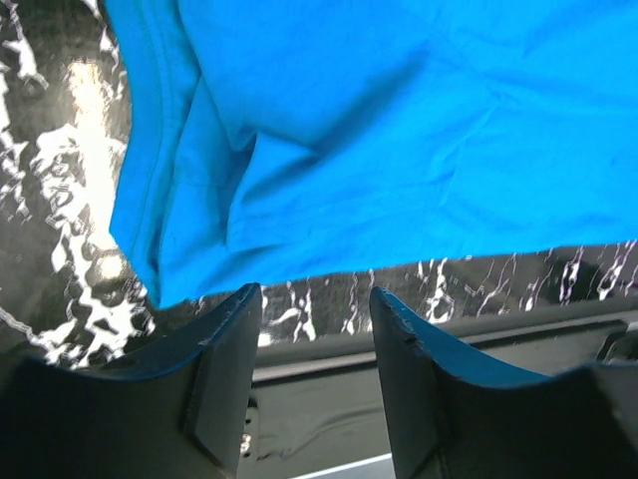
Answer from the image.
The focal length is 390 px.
| the blue cloth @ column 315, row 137 left/right from fingers | left 0.2 centimetres |
| approach-axis distance from the fingertips to the blue cloth | 11.8 centimetres |
